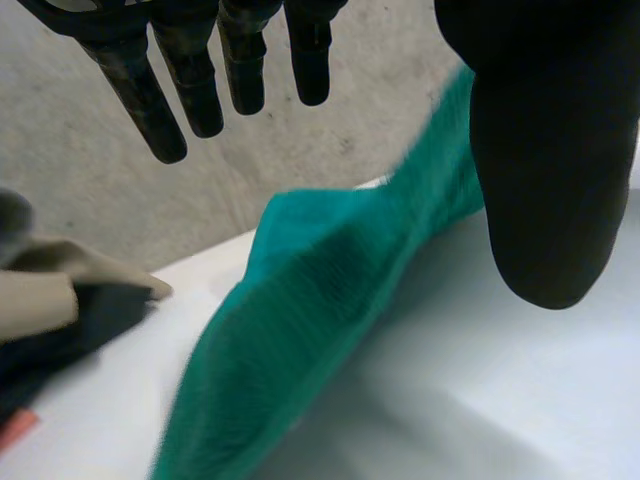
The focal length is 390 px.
Q1. What's the depth of the spot at pixel 124,378 in this frame in cm? Return JSON.
A1. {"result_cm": 25.1}

Q2. Estimate the camera's range to the spot at pixel 94,337. Answer in cm. Return JSON.
A2. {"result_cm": 29.7}

Q3. Measure the straight-line distance from the spot at pixel 43,62 to the spot at pixel 18,451. Answer in cm. Return JSON.
A3. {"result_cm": 45.0}

Q4. Determine whether the spot at pixel 27,341 or the spot at pixel 18,451 is closer to the camera. Return JSON.
A4. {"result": "spot at pixel 18,451"}

Q5. depth from camera for the spot at pixel 81,296
Answer in cm. Return JSON.
A5. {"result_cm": 29.9}

Q6. Find the distance between the spot at pixel 81,296 and the spot at pixel 15,59. Answer in cm. Return JSON.
A6. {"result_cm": 34.4}

Q7. If you measured straight from the spot at pixel 27,341 to the spot at pixel 124,378 with a ruler, what would you get in cm? Return JSON.
A7. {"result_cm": 6.6}

